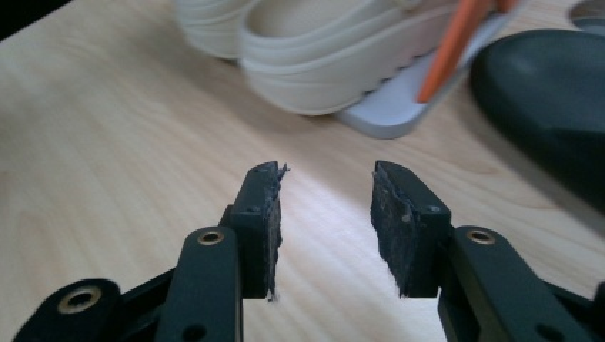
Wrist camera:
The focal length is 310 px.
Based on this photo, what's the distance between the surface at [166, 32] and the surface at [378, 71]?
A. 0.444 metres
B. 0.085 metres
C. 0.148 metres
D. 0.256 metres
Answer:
D
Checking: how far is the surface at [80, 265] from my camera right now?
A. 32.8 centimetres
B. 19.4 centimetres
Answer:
B
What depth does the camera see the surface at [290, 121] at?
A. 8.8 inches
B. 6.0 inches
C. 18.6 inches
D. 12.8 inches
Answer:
A
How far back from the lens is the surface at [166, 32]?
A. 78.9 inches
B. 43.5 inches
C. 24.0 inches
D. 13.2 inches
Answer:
D
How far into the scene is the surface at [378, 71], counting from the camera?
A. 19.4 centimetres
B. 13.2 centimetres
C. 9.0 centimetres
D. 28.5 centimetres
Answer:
A
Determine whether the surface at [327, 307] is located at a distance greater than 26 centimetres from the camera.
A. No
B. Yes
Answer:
A
